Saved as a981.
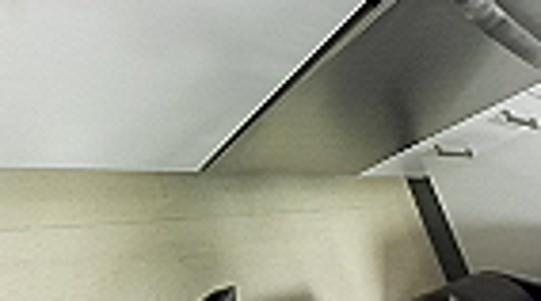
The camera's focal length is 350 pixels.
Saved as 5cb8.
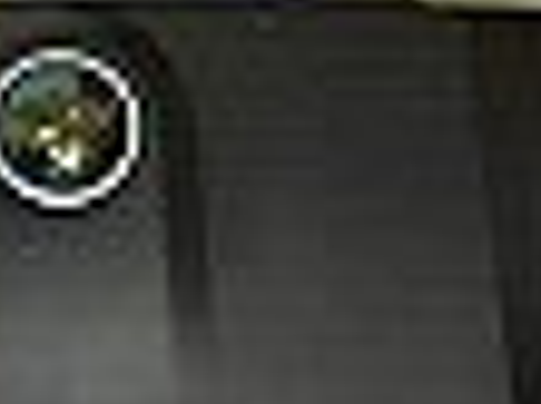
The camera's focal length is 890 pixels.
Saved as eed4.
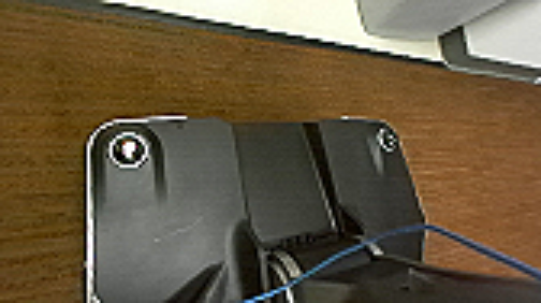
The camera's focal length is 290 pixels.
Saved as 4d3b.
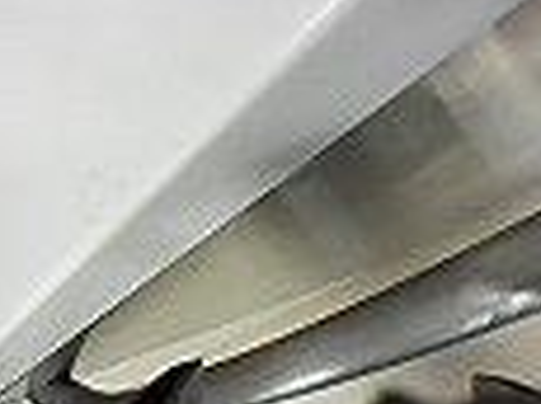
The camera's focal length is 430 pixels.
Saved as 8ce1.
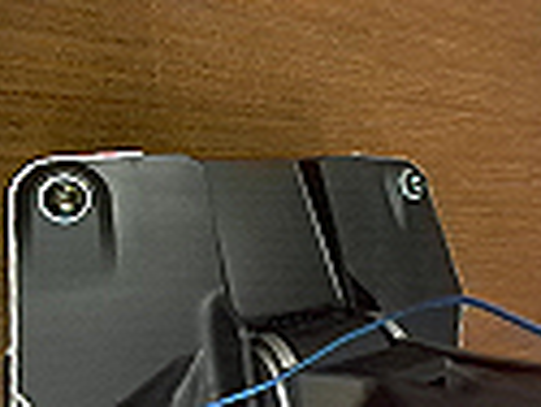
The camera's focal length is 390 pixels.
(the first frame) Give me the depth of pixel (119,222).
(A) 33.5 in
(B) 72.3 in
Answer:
A
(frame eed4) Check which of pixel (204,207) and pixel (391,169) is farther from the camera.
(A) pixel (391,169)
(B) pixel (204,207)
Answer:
A
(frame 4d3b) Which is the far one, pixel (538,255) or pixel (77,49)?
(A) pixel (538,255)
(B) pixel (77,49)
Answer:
A
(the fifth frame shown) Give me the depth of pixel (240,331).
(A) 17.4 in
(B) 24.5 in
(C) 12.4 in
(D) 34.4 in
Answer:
A
